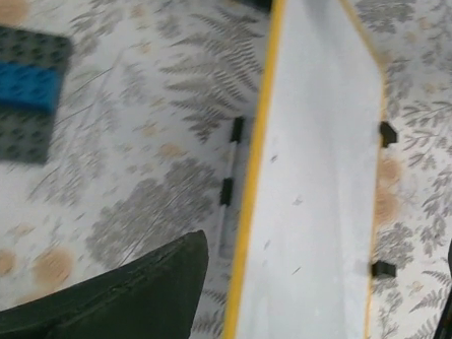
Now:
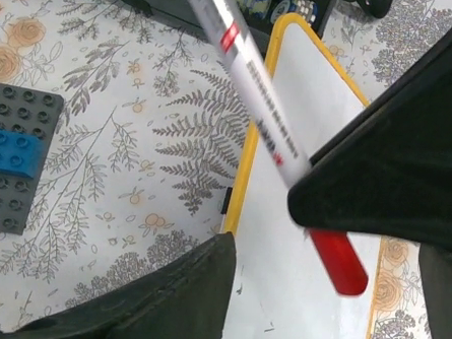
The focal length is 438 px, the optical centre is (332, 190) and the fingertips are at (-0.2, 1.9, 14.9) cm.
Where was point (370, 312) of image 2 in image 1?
[372, 227]
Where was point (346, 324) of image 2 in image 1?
[349, 238]
